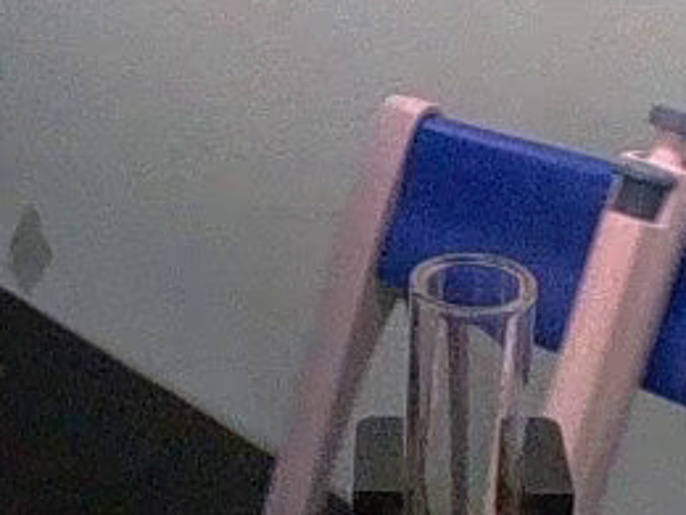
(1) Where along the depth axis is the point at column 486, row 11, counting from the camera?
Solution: Roughly 20.0 in.
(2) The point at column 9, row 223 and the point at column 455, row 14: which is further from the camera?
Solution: The point at column 9, row 223.
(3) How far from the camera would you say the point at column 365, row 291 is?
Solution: Roughly 16.6 in.
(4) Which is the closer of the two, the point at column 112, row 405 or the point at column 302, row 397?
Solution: The point at column 302, row 397.
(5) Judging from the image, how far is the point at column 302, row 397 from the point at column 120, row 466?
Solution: Roughly 11.0 in.
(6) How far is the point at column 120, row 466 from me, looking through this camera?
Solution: Roughly 26.5 in.
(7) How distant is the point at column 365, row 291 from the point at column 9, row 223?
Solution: Roughly 22.6 in.
